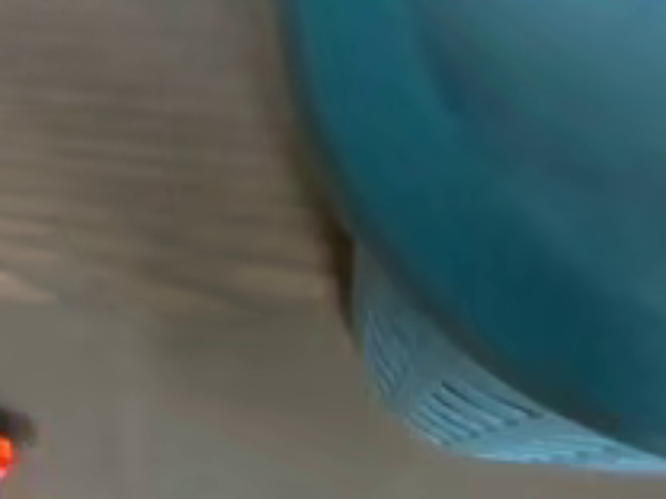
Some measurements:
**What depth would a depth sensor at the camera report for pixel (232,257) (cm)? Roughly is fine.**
43 cm

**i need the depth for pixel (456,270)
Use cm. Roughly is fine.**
14 cm

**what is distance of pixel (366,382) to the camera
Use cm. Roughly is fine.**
42 cm

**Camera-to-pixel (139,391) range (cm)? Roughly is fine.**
41 cm

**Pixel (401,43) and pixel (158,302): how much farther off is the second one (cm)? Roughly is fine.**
27 cm

